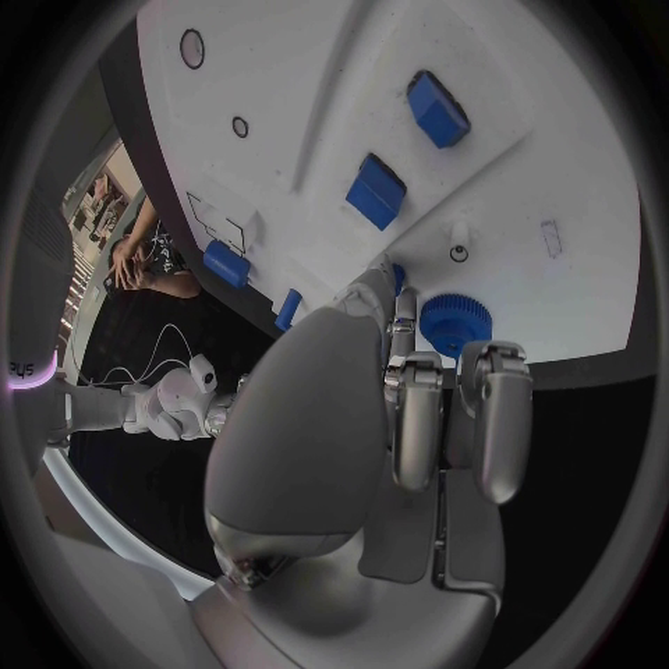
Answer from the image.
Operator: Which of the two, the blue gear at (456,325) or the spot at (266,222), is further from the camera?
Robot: The spot at (266,222).
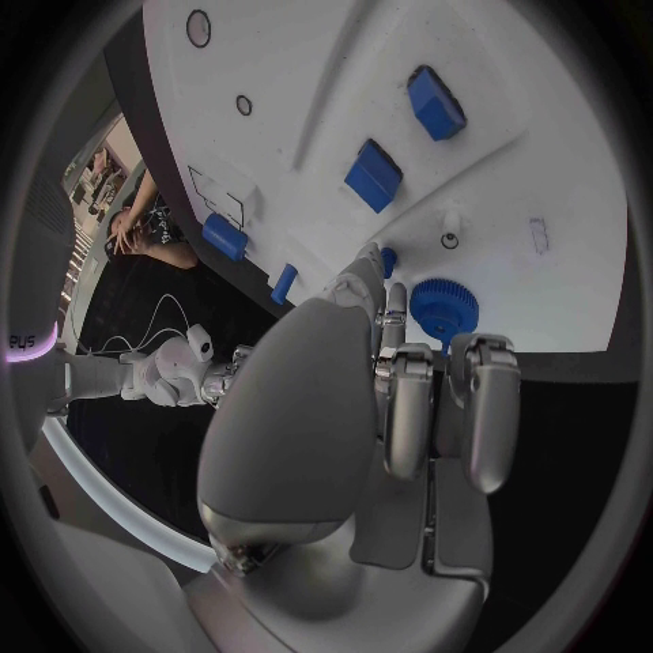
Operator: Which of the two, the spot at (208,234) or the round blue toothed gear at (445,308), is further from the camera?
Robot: The spot at (208,234).
